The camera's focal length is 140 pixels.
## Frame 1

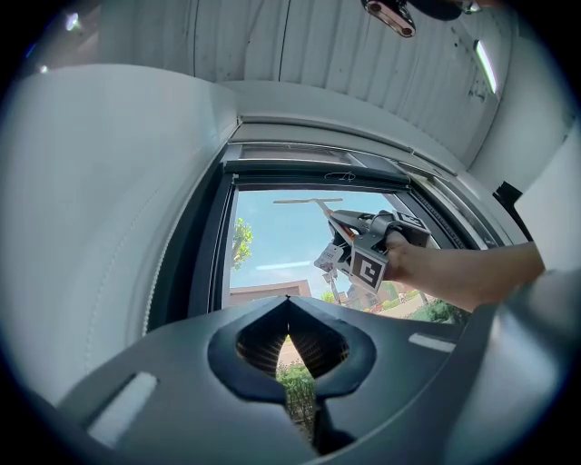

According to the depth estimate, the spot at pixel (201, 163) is 280 mm from the camera.
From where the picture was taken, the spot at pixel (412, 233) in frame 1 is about 178 mm away.
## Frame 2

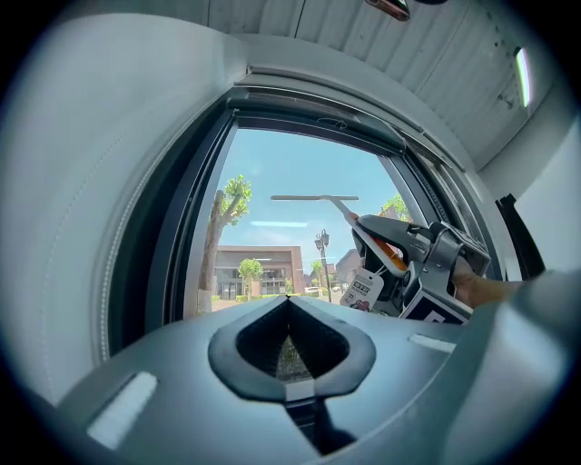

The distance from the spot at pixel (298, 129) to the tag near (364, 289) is 527 mm.
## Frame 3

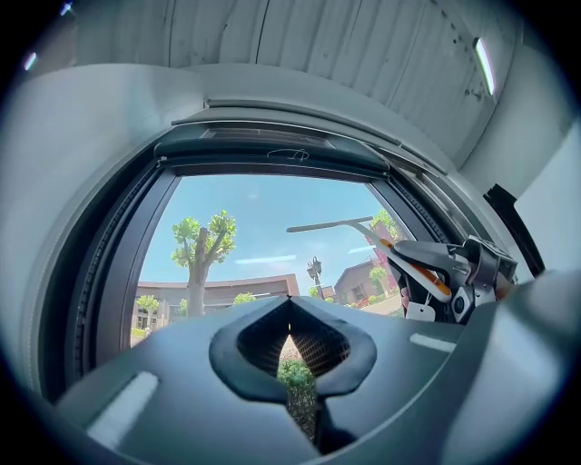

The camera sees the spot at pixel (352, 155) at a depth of 415 mm.
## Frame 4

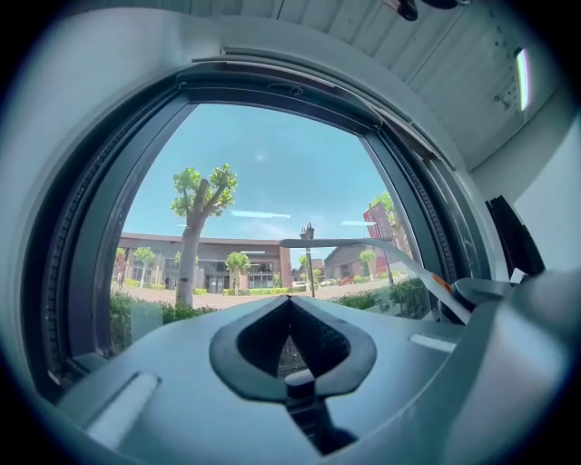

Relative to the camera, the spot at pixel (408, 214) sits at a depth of 353 mm.
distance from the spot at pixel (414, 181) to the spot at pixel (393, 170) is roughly 90 mm
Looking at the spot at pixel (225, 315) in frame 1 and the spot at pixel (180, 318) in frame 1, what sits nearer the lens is the spot at pixel (225, 315) in frame 1.
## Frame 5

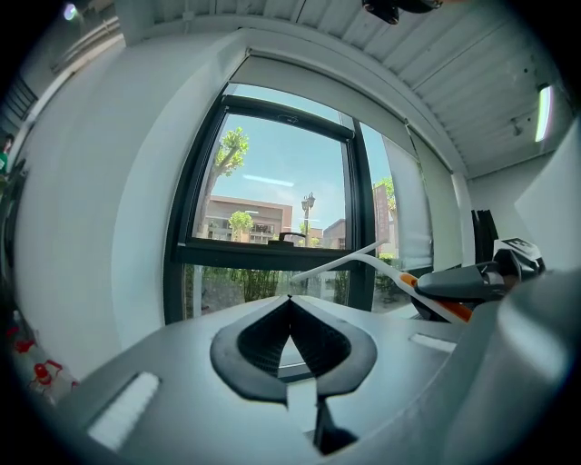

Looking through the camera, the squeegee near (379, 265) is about 174 mm away.
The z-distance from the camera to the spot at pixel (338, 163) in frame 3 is 395 mm.
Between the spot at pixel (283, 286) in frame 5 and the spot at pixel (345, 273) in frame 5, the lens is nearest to the spot at pixel (283, 286) in frame 5.
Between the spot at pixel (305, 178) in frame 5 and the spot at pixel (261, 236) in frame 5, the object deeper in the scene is the spot at pixel (305, 178) in frame 5.
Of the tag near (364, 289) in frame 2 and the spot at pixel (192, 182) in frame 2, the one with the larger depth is the spot at pixel (192, 182) in frame 2.
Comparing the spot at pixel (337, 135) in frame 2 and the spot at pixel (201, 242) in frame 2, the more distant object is the spot at pixel (337, 135) in frame 2.
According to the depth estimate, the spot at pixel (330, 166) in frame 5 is 742 mm from the camera.
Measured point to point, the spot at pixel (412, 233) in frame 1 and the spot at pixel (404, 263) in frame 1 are 65 mm apart.
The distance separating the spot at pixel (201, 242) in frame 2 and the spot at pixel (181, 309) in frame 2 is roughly 105 mm.
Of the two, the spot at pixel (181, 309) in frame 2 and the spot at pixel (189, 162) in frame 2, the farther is the spot at pixel (189, 162) in frame 2.
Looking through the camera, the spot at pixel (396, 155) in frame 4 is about 388 mm away.
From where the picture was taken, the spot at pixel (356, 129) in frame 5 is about 750 mm away.
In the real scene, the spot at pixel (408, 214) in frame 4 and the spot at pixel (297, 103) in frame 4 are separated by 514 mm, point to point.
